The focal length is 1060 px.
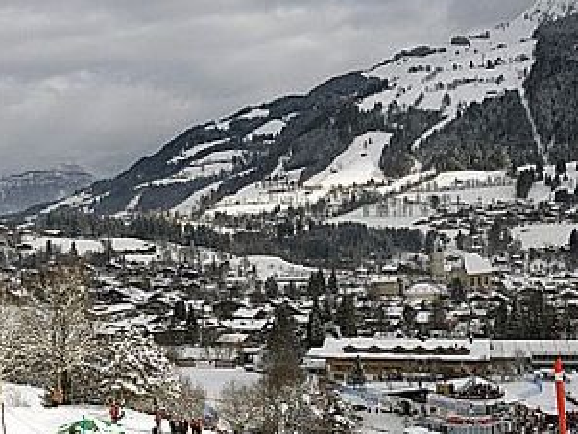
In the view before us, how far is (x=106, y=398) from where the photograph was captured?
5196cm

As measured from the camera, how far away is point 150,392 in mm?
52621

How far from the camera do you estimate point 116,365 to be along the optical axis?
52.0 metres

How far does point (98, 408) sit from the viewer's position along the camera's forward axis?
43.6 metres

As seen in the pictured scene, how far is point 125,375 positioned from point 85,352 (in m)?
4.17

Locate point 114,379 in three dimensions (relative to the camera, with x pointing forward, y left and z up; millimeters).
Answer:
(52062, 8756, -8141)

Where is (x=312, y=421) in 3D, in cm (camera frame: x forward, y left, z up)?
(6012, -131, -1170)

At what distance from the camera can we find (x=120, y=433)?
1253 inches

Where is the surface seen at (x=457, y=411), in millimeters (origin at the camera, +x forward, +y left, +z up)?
(72750, -11473, -13349)

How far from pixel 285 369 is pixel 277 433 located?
1991cm

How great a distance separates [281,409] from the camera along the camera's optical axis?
60.2m

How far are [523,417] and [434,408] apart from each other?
419 inches

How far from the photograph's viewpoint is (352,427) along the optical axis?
62406 mm

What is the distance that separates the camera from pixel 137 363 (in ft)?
173

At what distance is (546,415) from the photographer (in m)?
66.9
